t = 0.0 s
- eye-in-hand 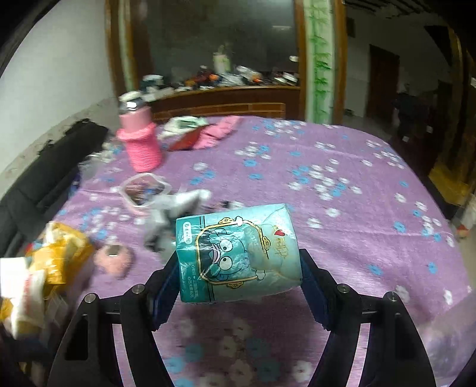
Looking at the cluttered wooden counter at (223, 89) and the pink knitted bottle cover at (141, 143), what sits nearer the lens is the pink knitted bottle cover.
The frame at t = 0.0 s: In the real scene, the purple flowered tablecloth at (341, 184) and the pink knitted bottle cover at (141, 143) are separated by 16 inches, point to point.
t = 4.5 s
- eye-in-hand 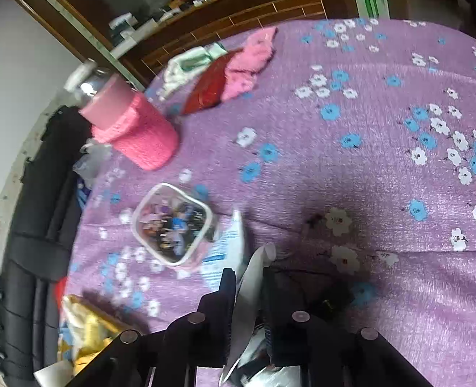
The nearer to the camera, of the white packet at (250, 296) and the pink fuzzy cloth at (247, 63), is the white packet.
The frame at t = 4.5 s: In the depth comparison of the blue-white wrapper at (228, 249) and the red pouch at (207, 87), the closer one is the blue-white wrapper.
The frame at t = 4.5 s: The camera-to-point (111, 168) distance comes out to 15 inches.
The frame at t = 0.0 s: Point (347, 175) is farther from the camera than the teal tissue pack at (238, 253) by 8 inches.
